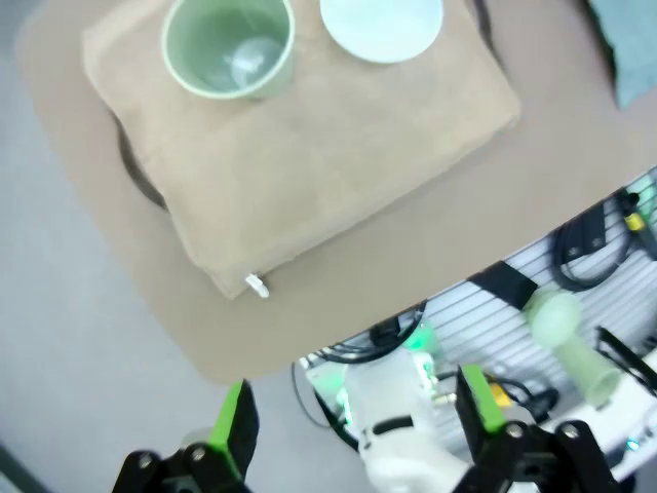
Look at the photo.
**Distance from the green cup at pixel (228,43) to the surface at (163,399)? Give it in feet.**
approx. 5.9 feet

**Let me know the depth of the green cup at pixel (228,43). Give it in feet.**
approx. 1.0 feet

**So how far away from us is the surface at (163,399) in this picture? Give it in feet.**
approx. 5.4 feet

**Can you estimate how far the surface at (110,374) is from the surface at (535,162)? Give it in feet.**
approx. 6.4 feet

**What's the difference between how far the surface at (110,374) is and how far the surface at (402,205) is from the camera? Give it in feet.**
approx. 3.9 feet

